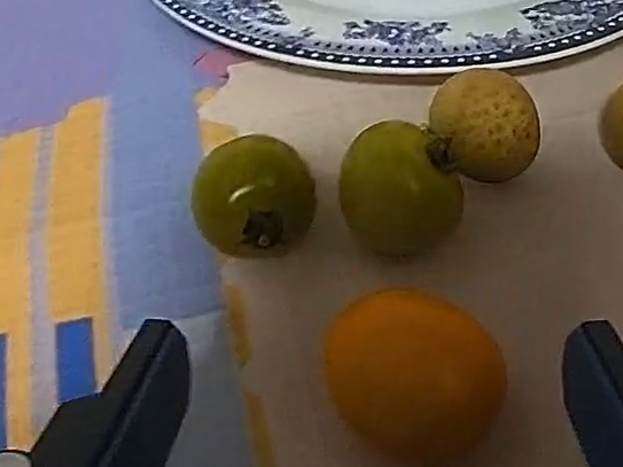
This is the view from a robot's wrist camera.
With the gripper fingers opening to 65 mm, is the small orange at (412, 367) too wide to fit between them?
a) No b) Yes
Answer: a
Determine whether the small orange at (412, 367) must move left or right to become horizontally centred in the image.
a) right b) left
Answer: b
